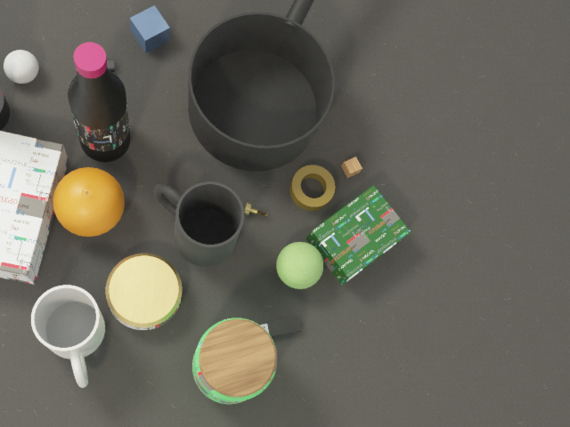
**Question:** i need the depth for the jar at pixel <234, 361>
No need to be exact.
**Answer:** I'd say 0.87 metres.

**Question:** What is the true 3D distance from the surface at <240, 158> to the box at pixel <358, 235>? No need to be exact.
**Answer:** They're about 0.17 metres apart.

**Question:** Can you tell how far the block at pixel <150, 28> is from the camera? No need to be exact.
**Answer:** 1.03 metres or so.

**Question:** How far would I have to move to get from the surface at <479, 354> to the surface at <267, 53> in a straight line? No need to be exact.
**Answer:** Around 0.46 metres, point to point.

